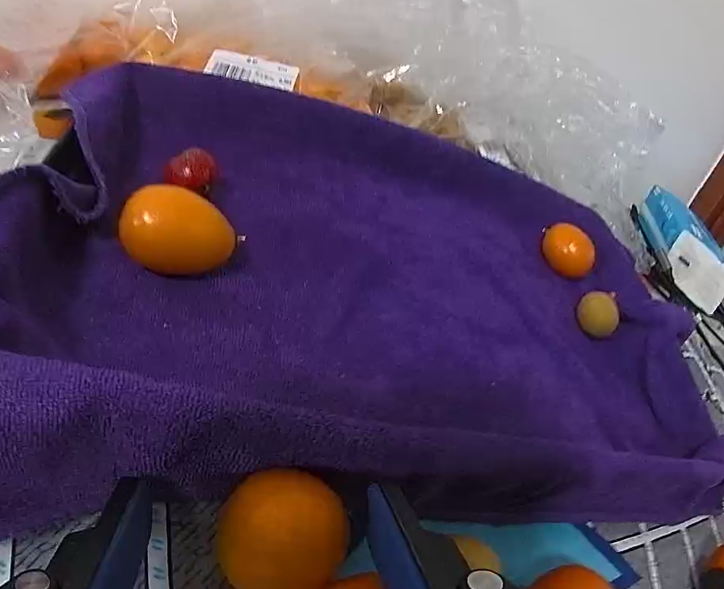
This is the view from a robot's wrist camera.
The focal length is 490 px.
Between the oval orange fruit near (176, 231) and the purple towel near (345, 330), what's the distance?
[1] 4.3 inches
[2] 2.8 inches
2
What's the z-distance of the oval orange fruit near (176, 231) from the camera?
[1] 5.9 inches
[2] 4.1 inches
1
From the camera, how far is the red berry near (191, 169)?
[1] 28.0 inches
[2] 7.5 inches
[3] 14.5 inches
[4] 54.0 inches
2
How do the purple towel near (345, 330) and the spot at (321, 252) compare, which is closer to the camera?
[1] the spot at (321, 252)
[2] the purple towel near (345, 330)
2
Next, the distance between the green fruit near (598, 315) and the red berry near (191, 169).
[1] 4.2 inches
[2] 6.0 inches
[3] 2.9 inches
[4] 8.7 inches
4
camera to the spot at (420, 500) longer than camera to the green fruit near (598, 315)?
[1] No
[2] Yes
1
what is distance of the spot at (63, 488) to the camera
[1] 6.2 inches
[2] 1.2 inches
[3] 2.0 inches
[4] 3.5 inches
4
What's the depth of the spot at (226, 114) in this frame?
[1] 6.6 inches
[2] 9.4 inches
2
